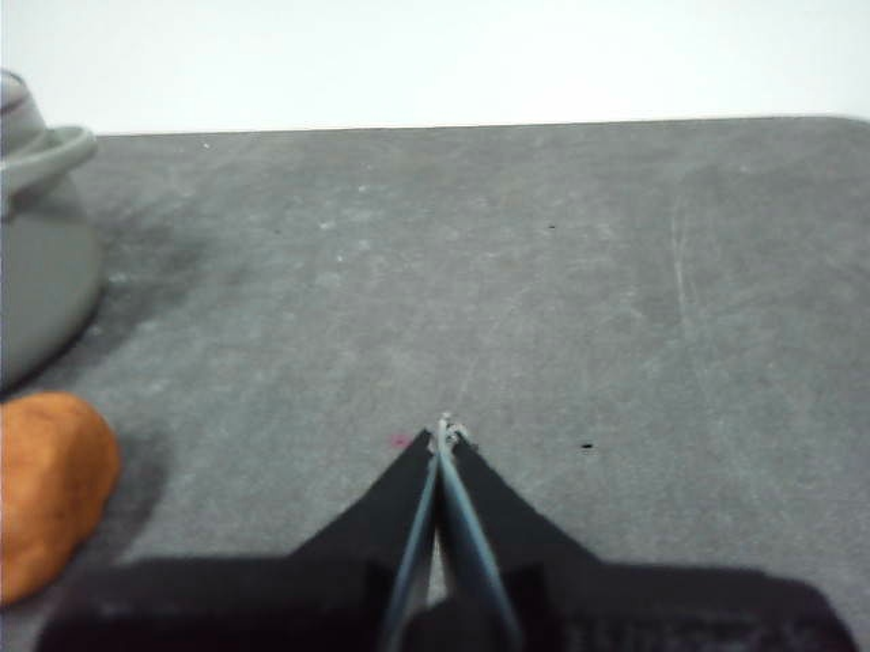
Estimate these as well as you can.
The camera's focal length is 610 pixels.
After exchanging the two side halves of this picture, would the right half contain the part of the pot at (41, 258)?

yes

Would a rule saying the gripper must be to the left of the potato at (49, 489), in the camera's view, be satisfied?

no

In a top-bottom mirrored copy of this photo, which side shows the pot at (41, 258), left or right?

left

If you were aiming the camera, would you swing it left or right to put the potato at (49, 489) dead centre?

left

